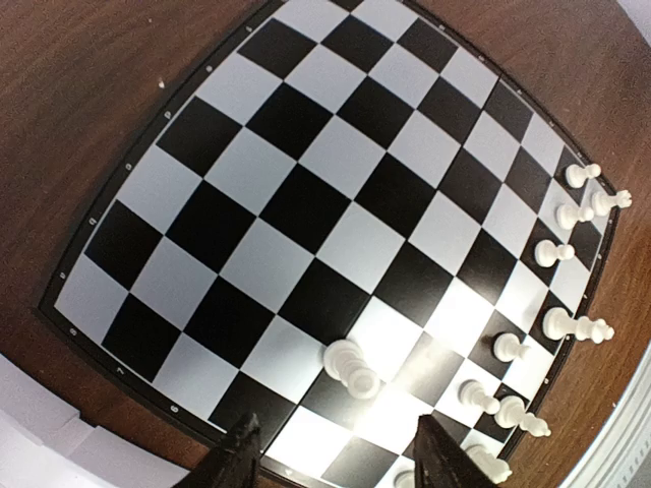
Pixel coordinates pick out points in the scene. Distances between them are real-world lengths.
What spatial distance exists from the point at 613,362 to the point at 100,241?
0.369m

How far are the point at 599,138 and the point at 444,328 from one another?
0.733ft

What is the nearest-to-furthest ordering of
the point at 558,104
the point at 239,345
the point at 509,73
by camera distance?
1. the point at 239,345
2. the point at 509,73
3. the point at 558,104

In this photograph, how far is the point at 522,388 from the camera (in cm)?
17.4

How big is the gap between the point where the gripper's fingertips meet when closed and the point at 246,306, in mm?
75

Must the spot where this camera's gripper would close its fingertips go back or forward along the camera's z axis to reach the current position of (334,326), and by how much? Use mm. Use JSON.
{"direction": "forward", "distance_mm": 62}

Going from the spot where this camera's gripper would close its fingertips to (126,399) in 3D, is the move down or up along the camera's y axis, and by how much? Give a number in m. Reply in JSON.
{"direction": "down", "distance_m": 0.025}

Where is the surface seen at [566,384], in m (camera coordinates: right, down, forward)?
(0.171, 0.097, 0.201)

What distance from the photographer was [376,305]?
160mm

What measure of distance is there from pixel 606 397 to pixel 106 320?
361mm

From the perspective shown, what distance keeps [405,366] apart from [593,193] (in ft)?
0.592

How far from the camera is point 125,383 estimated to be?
0.136 metres

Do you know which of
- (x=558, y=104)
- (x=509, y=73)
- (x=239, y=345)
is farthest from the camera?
(x=558, y=104)

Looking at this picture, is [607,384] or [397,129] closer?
[397,129]

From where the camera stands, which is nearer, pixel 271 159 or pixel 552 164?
pixel 271 159

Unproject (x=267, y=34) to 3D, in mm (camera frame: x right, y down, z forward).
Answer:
(-36, -118, 156)

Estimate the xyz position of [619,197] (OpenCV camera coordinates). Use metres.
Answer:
(0.187, -0.037, 0.170)

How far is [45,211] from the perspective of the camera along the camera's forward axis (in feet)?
0.475

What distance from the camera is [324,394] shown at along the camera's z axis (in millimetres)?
153

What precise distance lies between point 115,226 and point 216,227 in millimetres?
51

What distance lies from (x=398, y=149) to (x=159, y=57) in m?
0.148

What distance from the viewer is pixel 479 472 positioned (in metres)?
0.060

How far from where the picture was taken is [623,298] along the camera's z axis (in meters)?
0.217

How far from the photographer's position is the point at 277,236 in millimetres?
153

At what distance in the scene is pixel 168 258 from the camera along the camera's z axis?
0.470 ft

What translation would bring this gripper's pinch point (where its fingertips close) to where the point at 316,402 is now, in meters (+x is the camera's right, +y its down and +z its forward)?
(-0.010, 0.018, 0.059)
